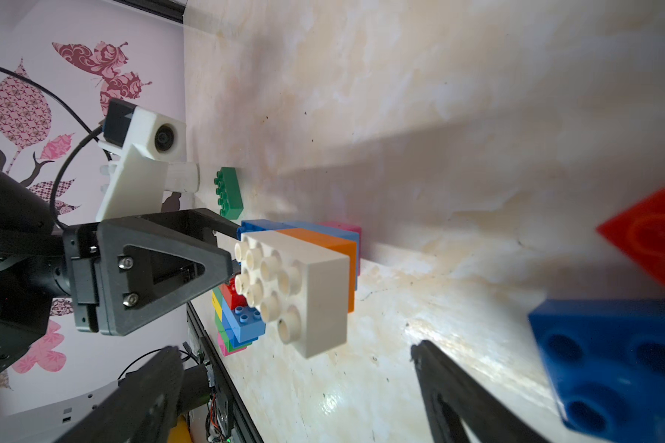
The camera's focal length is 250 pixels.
In a re-render with exponential distance fog, which would show weaker contrast, the white studded plastic brick at x=295, y=283 or the green brick at x=225, y=181? Answer: the green brick
If the white studded plastic brick at x=295, y=283 were perfectly sharp in this shot, would any blur on the green brick at x=225, y=181 come from it being behind the focus or in front of the focus? Answer: behind the focus
Which of the white studded plastic brick at x=295, y=283 or the green brick at x=225, y=181 has the larger y coordinate if y increases upward in the image? Answer: the green brick
